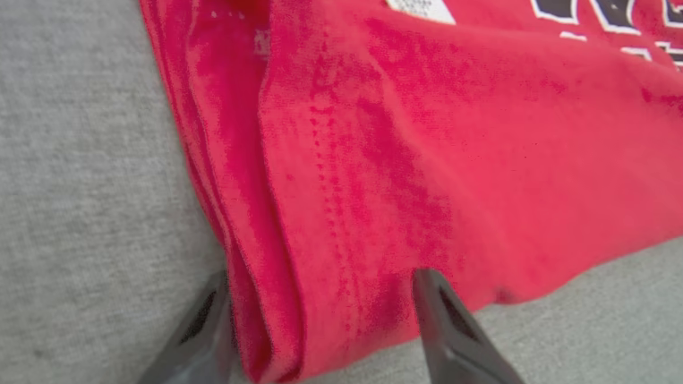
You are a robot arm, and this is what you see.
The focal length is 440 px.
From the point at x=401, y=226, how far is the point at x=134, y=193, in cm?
Roughly 6.2 cm.
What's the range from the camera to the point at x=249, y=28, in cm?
Roughly 10.9 cm from the viewpoint.
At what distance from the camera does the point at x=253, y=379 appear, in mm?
Maybe 90 mm.
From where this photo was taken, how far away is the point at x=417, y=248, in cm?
Somewhere near 11.1 cm.
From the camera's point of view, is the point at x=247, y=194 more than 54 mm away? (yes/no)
Yes
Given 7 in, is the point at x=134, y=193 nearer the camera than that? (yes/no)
Yes
